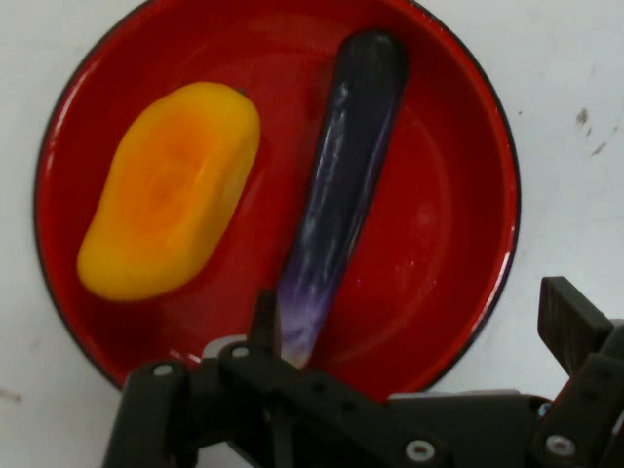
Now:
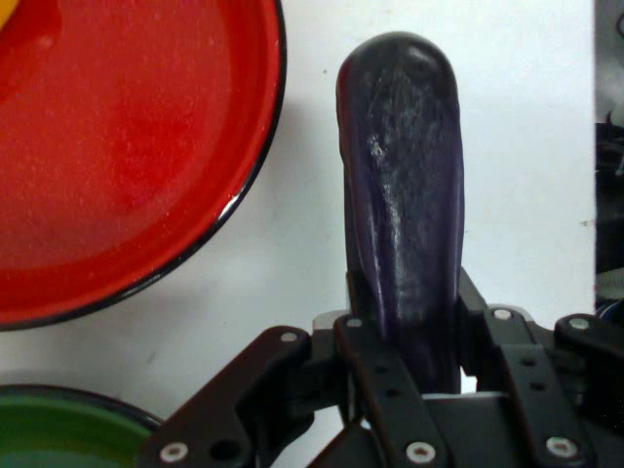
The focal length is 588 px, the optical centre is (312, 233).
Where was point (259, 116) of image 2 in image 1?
[505, 198]
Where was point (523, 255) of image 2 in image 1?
out of view
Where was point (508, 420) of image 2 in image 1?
on the gripper
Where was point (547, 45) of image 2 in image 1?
out of view
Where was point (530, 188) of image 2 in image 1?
out of view
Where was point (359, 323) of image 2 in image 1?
on the gripper
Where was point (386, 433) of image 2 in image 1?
on the gripper
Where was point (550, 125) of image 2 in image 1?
out of view
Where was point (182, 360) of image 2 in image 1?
hidden
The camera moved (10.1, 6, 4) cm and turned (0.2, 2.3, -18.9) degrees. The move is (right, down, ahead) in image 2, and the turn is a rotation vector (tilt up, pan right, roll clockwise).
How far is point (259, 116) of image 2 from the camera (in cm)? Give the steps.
In image 1: (505, 198)
Lens distortion: small
With the camera's turn undone = (505, 198) rotated by (-0.2, -2.3, 18.9) degrees = (480, 260)
Shift in x = 480 - 259 = 221 px
Pixels from centre = 480 - 312 = 168 px
Depth = (focal length * move right - pixels from centre * move ahead) / shift = (588 * 10.1 - 168 * 4) / 221 = (5938.8 - 672) / 221 = 5266.8 / 221 = 23.8 cm
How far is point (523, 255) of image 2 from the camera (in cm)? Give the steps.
In image 1: out of view, so can't triangulate
Depth by eye ~ 27.3 cm
